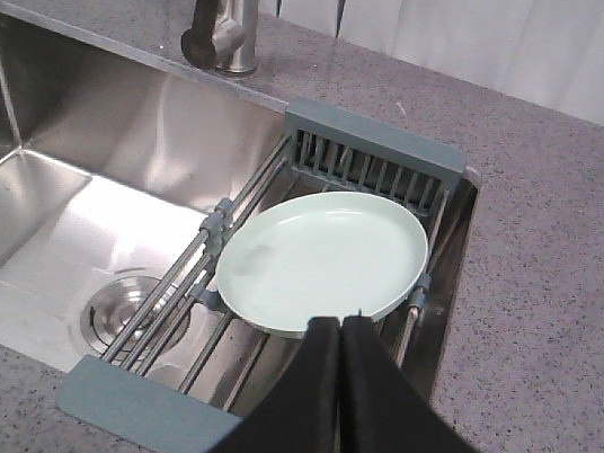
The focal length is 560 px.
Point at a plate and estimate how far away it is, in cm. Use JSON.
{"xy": [339, 255], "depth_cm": 50.2}
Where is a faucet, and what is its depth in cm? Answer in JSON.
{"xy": [220, 41], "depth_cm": 53.9}
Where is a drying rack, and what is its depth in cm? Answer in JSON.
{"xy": [332, 148], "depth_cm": 58.5}
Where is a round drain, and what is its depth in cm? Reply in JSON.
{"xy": [116, 302], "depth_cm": 60.8}
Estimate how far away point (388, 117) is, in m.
0.60
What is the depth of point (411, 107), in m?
0.63
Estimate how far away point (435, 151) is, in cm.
56.8
